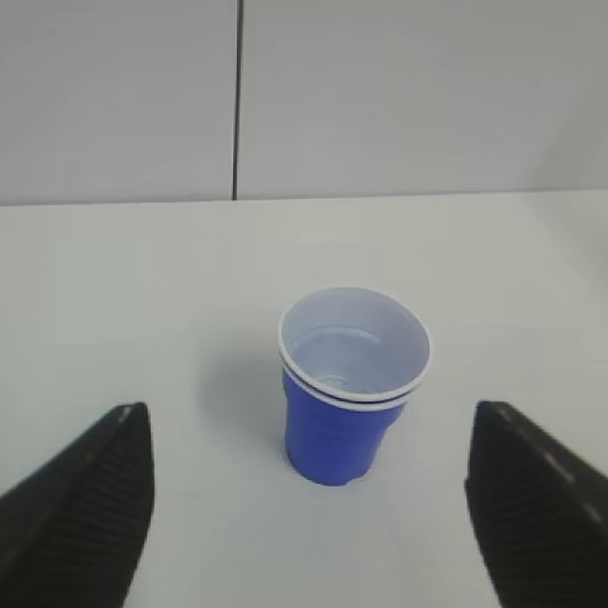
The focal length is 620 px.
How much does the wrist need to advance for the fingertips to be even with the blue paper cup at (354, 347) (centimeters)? 19.2
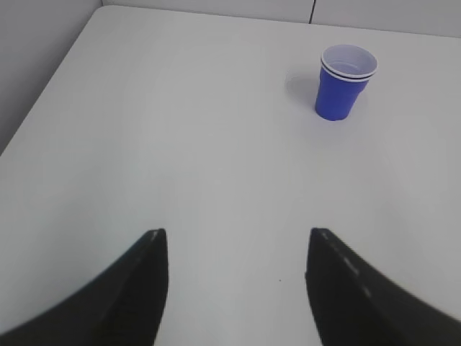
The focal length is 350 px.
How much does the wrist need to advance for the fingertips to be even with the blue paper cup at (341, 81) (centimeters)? 36.2
